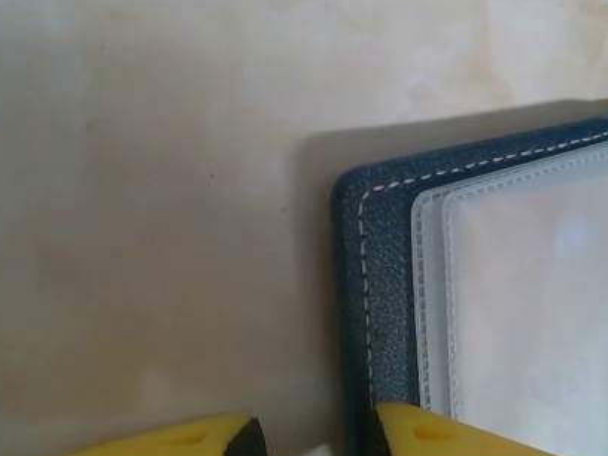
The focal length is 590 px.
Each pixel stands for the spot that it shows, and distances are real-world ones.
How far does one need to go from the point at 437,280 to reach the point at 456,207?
12 mm

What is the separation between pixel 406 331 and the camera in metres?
0.093

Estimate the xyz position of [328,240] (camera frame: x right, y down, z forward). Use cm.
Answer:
(0.4, 0.2, 9.1)

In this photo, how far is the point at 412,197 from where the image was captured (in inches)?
3.50

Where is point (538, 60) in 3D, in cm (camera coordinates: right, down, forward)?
(4.1, -2.9, 10.2)

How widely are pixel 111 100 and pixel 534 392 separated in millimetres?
91

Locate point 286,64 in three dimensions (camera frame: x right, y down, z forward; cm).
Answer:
(-0.2, -2.3, 8.2)

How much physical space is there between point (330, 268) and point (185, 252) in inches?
0.92

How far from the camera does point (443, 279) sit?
95mm

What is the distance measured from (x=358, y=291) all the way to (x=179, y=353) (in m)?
0.028

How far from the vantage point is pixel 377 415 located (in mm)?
85

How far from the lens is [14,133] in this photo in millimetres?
68

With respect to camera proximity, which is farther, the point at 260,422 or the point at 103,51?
the point at 260,422

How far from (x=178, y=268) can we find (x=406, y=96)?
4.4 cm

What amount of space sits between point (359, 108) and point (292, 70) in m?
0.012

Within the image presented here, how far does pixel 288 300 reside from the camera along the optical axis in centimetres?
9.0

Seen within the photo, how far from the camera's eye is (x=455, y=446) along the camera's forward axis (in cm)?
7.5

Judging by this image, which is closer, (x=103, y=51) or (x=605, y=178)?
(x=103, y=51)

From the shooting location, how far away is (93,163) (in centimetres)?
7.3

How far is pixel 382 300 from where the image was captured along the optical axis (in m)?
0.090

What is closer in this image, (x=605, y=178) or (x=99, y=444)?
(x=99, y=444)
